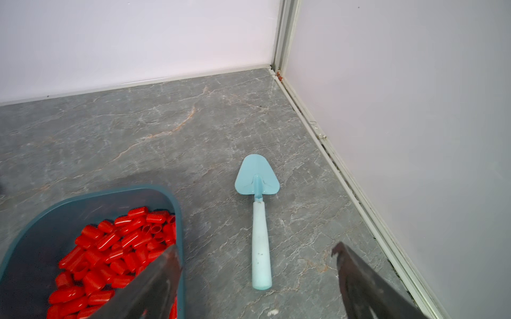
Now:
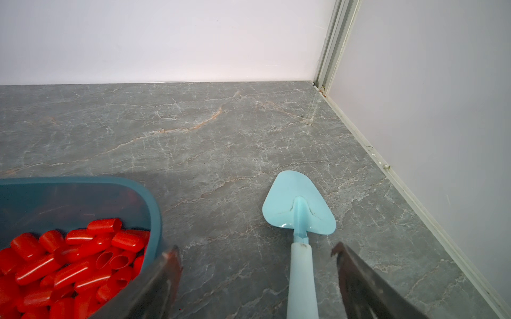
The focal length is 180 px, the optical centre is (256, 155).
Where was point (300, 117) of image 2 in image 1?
[259, 107]
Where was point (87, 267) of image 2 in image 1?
[137, 235]
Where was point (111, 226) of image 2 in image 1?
[142, 211]
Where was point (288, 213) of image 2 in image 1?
[250, 185]
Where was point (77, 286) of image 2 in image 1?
[134, 246]
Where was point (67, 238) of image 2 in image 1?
[115, 223]
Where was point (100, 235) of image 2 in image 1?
[137, 217]
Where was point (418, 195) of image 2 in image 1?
[335, 158]
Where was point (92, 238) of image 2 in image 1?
[130, 220]
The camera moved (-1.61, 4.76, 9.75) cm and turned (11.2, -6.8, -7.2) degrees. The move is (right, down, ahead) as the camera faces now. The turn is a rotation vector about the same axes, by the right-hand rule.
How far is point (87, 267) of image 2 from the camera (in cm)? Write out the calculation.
Same point in image 1: (137, 235)
Lens distortion: small, but non-square pixels can throw off triangulation
Estimated depth ≈ 13.7 cm
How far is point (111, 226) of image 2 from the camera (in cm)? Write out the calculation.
Same point in image 1: (142, 211)
Lens distortion: small
With the camera's turn undone = (142, 211) rotated by (-11.2, 6.8, 7.2) degrees = (155, 233)
Parallax in x = 155 − 111 = 44 px
Pixels from centre = 155 − 256 = -101 px
Depth = (focal length × move right − pixels from centre × move ahead) / parallax = (180 × (-1.61) − (-101) × 9.75) / 44 = (-289.8 − (-984.75)) / 44 = 694.95 / 44 = 15.8 cm
